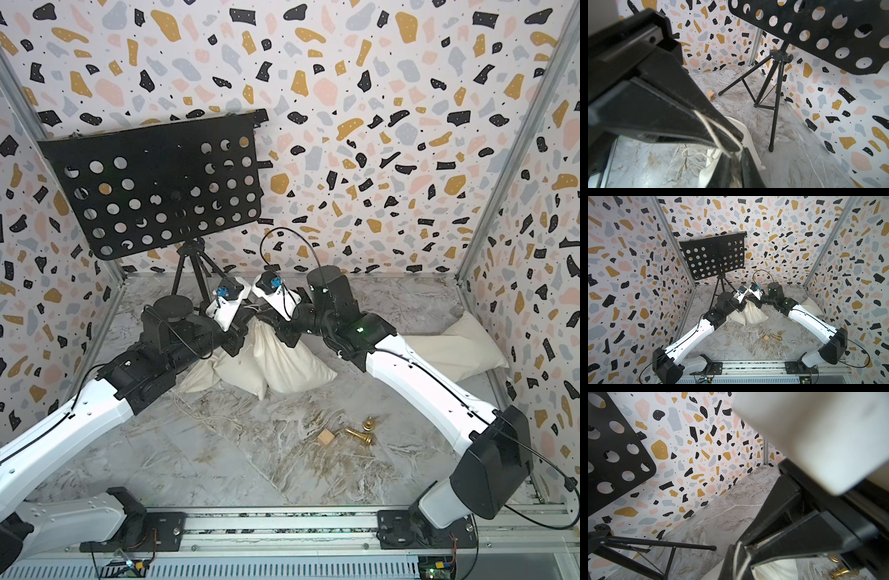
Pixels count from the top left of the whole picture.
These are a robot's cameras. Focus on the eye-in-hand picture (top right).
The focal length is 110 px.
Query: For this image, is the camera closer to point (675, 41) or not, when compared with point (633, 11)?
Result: yep
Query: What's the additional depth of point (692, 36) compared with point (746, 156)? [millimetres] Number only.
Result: 470
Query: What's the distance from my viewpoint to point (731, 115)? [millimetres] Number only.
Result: 475
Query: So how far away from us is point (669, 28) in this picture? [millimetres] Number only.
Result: 82
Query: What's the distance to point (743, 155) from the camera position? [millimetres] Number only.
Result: 72
